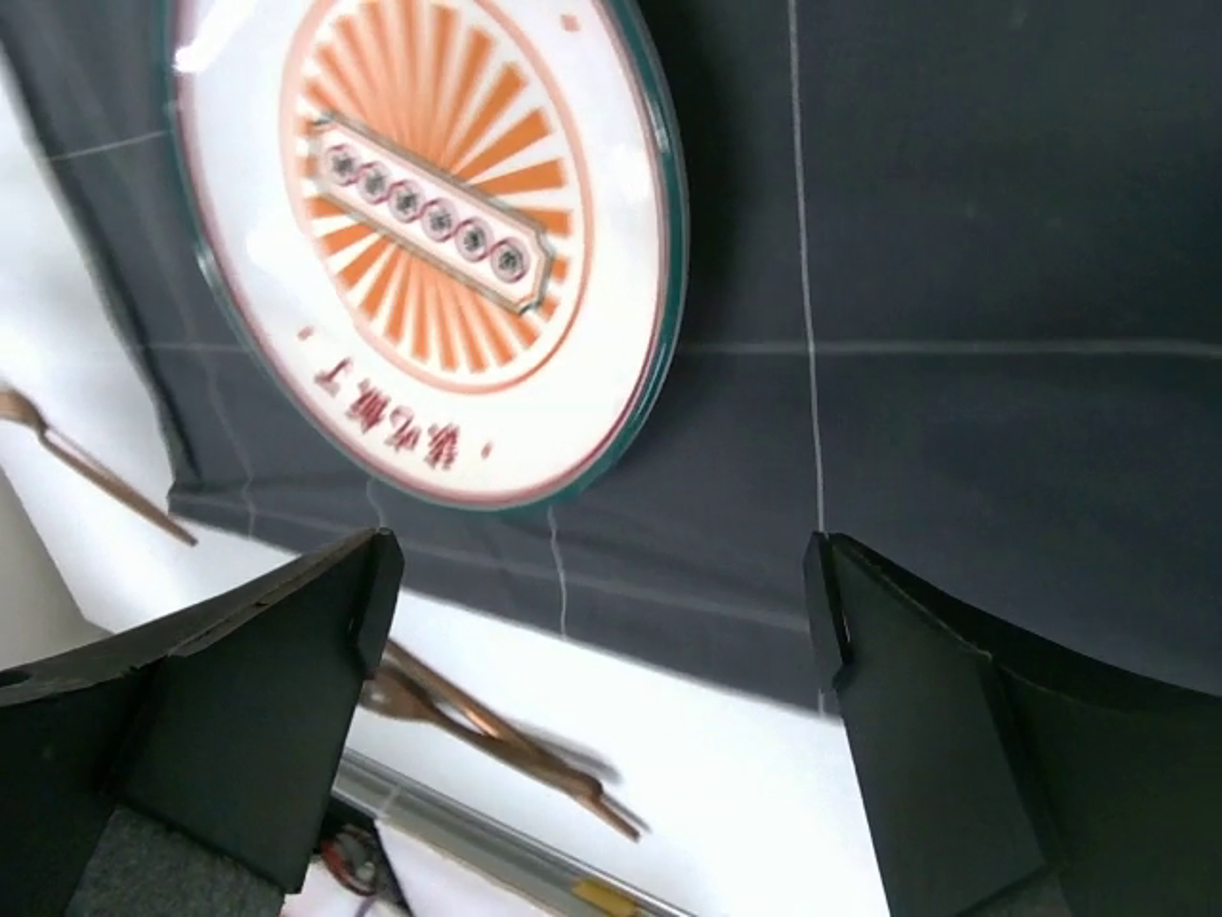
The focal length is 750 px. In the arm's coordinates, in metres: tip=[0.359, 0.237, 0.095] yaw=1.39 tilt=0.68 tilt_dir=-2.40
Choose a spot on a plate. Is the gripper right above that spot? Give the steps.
Plate: pixel (440, 209)
Where the gripper would land: (757, 415)
Offset right in the image ≈ -0.106 m
Offset up in the image ≈ 0.047 m
Image right, in the arm's axes = (cos(yaw), sin(yaw)) = (cos(1.39), sin(1.39)) = (0.180, 0.984)
Image up, in the arm's axes = (-sin(yaw), cos(yaw)) = (-0.984, 0.180)
Move = offset right * image right + offset up * image up = -0.106 * (0.180, 0.984) + 0.047 * (-0.984, 0.180) = (-0.065, -0.096) m
Goal = tip + move = (0.359, 0.237) + (-0.065, -0.096) = (0.294, 0.141) m
Length of the move = sqrt((-0.065)^2 + (-0.096)^2) = 0.116 m
Lined up (within 0.02 m)? 0.116 >= 0.02, so no
